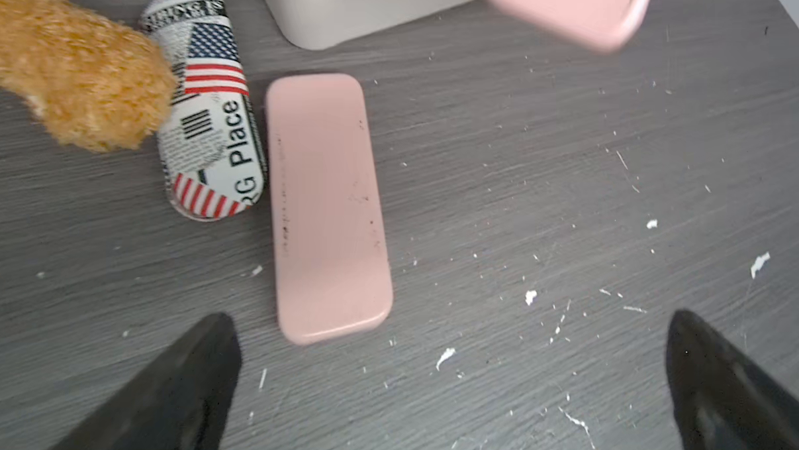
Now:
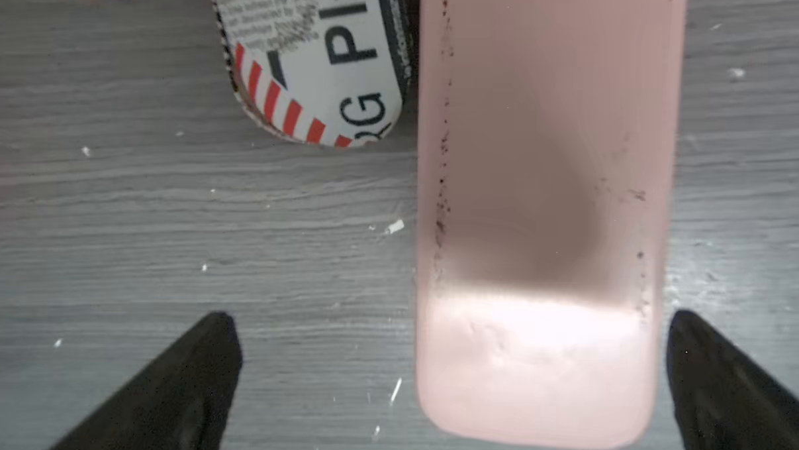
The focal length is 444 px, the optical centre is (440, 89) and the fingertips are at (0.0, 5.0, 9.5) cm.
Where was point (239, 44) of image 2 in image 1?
[180, 173]
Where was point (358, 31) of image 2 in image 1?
[244, 152]
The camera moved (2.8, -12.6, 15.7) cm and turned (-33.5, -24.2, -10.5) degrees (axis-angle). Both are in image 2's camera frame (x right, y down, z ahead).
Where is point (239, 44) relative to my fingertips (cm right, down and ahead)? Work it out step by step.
In image 1: (180, 173)
Lens distortion: small, but non-square pixels can throw off triangulation
Estimated depth ≈ 11.3 cm
Right of the camera = (x − centre x) × depth / focal length = (239 − 440) × 11.3 / 444 = -5.1 cm
Down from the camera = (y − centre y) × depth / focal length = (44 − 89) × 11.3 / 444 = -1.1 cm
Offset = (right, down, depth) − fingertips = (-5.1, -1.1, 11.3) − (0.0, 5.0, 9.5) = (-5.1, -6.1, 1.8) cm
Between the fingers? no
